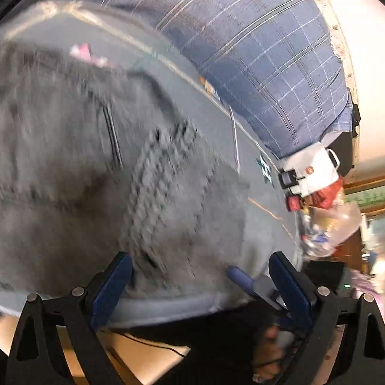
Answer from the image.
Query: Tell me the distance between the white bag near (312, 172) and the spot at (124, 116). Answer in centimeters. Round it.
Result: 67 cm
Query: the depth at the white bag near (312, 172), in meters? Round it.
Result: 0.58 m
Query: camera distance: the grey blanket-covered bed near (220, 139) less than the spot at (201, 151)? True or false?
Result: False
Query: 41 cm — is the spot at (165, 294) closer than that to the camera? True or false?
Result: True
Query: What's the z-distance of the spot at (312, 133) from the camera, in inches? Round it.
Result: 23 in
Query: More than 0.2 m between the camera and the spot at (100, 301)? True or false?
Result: False
